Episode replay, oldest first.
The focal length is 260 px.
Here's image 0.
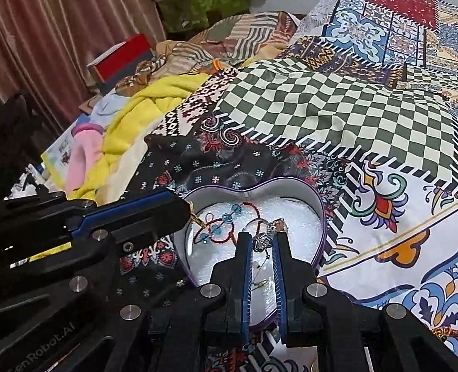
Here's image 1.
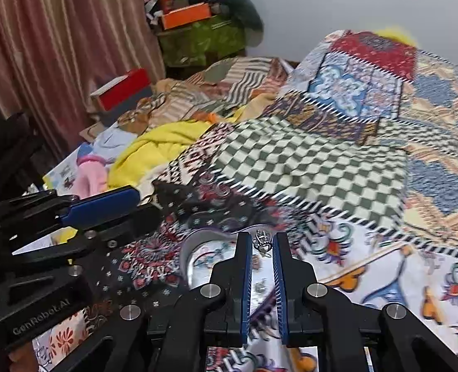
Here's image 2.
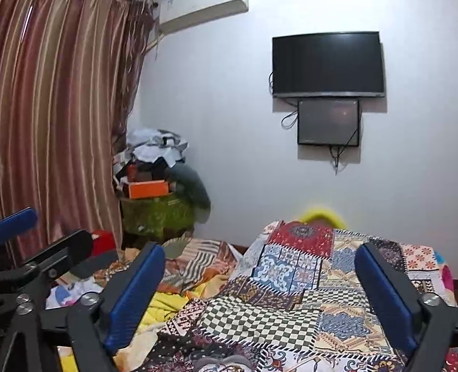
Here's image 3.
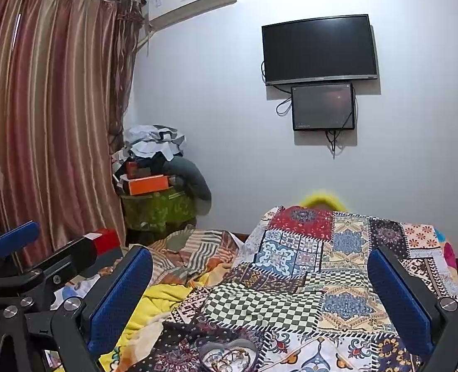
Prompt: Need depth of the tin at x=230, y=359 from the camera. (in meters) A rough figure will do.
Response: about 0.36 metres

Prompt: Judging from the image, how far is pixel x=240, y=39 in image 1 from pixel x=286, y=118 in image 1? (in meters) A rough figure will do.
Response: about 1.42 metres

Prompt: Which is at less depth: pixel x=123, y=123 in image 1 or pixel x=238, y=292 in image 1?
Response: pixel x=238, y=292 in image 1

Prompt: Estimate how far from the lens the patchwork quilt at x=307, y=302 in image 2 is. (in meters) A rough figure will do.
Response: about 0.63 metres

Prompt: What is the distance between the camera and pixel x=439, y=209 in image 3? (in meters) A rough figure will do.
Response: about 1.25 metres

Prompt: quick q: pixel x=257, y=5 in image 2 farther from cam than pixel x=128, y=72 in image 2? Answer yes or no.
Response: no

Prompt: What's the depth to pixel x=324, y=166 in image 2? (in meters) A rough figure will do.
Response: about 1.57 metres

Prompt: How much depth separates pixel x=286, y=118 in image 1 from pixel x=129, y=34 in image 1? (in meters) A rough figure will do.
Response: about 1.01 metres

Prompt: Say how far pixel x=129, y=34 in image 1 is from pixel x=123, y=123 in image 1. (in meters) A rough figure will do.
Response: about 1.08 metres

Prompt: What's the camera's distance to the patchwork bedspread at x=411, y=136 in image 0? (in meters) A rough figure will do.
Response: about 0.17 metres

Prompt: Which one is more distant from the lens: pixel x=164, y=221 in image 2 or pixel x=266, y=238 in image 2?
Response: pixel x=164, y=221 in image 2

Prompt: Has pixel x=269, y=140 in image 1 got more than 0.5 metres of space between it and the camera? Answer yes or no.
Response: no

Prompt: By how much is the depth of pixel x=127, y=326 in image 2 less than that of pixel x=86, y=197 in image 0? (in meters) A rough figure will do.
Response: 0.31 metres

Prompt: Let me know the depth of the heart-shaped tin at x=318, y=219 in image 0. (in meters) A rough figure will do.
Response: about 0.15 metres

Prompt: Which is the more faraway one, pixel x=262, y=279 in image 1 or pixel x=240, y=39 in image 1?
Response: pixel x=240, y=39 in image 1

